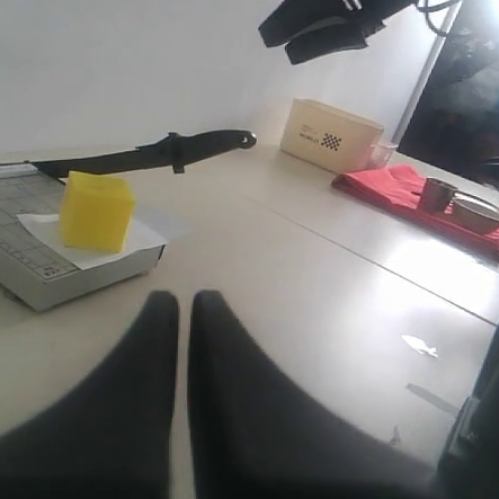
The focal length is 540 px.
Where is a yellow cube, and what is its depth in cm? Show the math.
Position in the image: (97, 205)
Edges: (91, 248), (101, 176)
Size in pixels = √((101 - 91)² + (248 - 176)²) = 73 px
Real size ≈ 7.9 cm
Depth = focal length × real size / size in pixels = 540 × 7.9 / 73 = 58.4 cm
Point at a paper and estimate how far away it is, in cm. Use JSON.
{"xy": [142, 237], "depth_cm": 62.1}
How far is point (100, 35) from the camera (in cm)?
90.1
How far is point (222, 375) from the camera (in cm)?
8.0
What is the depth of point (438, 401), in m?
0.569
